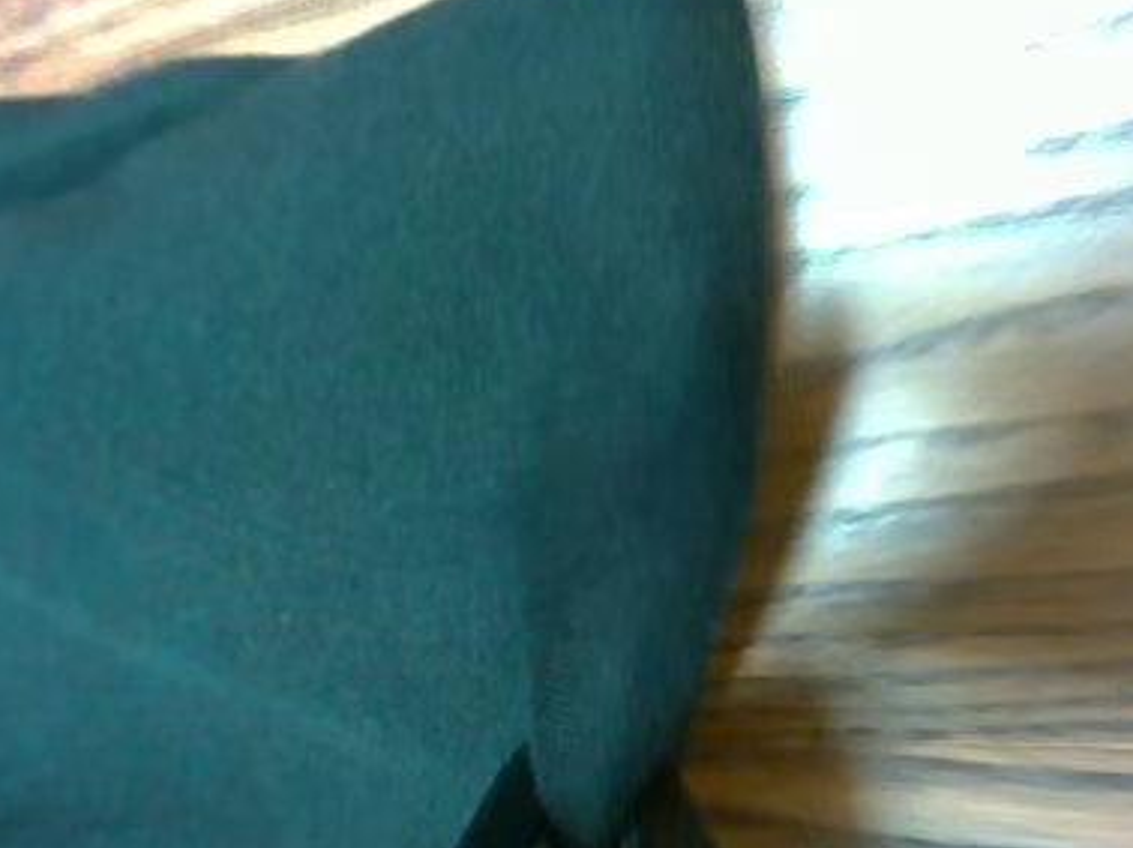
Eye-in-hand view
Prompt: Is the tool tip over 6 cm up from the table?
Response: No.

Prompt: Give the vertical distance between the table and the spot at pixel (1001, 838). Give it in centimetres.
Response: 0.0 cm.

